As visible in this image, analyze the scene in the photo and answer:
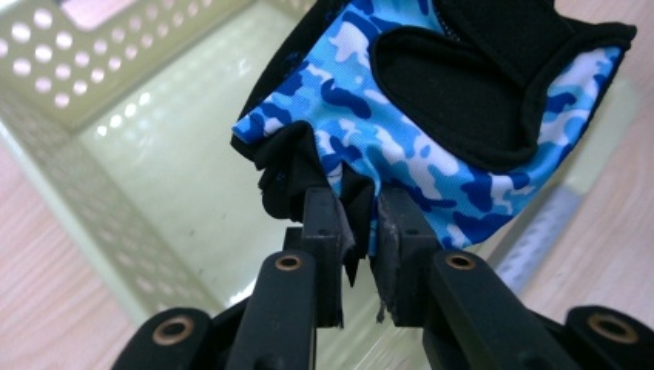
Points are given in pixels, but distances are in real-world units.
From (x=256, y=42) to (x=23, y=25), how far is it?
14.8 cm

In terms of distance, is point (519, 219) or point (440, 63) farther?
point (519, 219)

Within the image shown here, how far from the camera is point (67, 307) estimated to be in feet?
0.65

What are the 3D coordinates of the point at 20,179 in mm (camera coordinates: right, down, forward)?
(-216, -4, 234)

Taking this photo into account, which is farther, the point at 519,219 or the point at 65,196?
the point at 519,219

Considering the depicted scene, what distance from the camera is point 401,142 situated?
0.266ft

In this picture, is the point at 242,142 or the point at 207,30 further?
the point at 207,30

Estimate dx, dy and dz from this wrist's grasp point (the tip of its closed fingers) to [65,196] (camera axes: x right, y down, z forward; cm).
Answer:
(-12.2, -0.3, 2.9)

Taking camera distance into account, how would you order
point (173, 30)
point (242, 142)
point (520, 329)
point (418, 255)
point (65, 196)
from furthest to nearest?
1. point (173, 30)
2. point (65, 196)
3. point (242, 142)
4. point (418, 255)
5. point (520, 329)

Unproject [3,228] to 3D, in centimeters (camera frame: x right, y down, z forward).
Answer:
(-21.4, 2.9, 22.1)

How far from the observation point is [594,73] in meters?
0.08

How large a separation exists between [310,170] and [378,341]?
132 millimetres

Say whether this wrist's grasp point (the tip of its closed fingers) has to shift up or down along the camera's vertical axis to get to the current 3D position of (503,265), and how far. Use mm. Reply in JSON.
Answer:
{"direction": "down", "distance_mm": 40}

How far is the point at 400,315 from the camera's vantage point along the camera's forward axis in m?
0.08

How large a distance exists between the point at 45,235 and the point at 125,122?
9.2cm

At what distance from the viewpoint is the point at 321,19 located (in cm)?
9.4

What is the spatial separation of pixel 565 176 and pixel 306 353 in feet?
0.76

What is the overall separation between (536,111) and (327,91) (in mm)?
53

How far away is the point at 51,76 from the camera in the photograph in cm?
22.3

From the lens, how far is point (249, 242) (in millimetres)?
209

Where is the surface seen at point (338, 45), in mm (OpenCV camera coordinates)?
(3, -36, 85)

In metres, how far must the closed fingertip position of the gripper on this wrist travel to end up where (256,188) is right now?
0.12

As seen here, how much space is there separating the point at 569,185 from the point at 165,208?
263 mm

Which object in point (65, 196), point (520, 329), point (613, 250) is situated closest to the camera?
point (520, 329)

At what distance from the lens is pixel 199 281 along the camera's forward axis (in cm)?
20.0

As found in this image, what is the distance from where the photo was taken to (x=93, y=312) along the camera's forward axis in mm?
197

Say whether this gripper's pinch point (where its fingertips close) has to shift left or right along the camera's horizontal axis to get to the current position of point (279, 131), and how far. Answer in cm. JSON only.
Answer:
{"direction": "left", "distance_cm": 2.2}
